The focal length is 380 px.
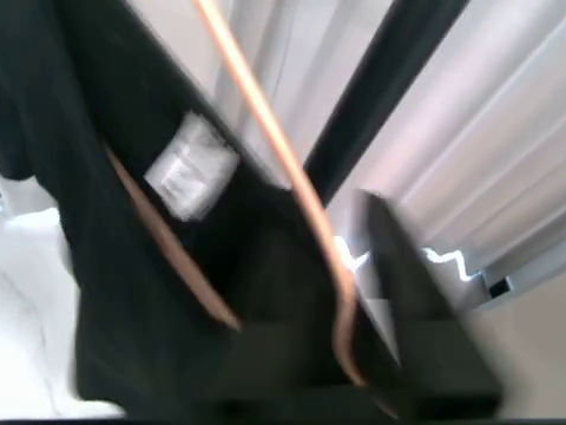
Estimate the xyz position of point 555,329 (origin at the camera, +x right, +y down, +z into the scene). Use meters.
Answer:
(0.839, 0.361, 1.123)

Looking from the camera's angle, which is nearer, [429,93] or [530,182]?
[429,93]

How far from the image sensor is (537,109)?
94.7 centimetres

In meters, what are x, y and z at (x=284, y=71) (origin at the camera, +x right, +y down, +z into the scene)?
(0.004, -0.292, 0.784)

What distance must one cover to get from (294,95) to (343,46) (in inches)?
5.66

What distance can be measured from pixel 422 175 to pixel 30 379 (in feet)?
3.754

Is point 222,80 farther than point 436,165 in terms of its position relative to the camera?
No

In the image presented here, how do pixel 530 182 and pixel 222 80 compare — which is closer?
pixel 222 80

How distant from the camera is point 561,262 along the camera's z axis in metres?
1.197

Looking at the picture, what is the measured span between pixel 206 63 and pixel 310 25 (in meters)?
0.218

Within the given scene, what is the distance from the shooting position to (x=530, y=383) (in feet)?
3.824

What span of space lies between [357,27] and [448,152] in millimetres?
479

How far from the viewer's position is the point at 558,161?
3.649 ft

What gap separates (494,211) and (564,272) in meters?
0.289

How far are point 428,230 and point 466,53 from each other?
71.2cm

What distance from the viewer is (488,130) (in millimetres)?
1000

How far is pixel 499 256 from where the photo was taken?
1523 millimetres

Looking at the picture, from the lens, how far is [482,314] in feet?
4.436

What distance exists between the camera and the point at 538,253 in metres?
1.369

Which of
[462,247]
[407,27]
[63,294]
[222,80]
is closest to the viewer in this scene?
[407,27]

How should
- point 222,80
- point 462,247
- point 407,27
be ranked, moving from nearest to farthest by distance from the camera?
point 407,27
point 222,80
point 462,247

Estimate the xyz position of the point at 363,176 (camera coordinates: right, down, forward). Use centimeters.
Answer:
(24.1, -10.9, 112.8)

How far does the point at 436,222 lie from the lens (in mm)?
1344
